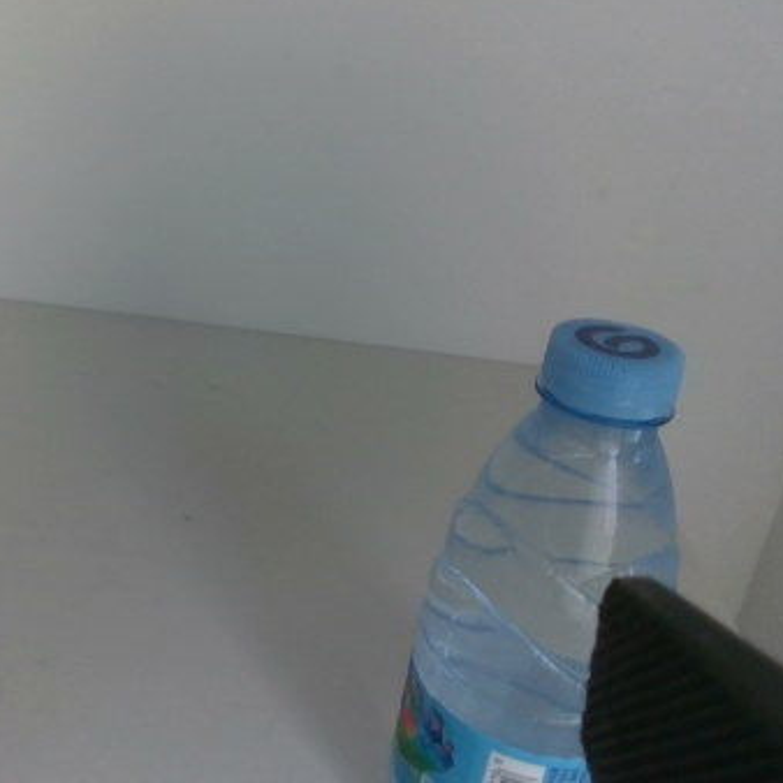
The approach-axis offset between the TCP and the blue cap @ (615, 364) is 11.9 cm.
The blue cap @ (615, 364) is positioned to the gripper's right.
